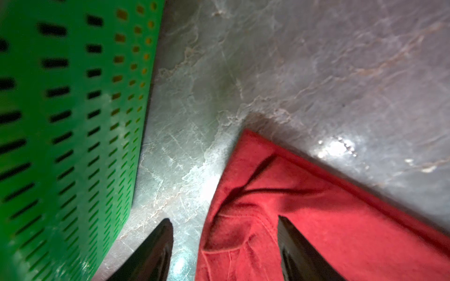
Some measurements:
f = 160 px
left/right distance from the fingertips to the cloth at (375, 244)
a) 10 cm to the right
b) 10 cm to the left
a

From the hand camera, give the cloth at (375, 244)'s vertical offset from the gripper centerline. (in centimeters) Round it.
2 cm down

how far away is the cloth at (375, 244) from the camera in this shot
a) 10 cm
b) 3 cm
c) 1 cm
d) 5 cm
a

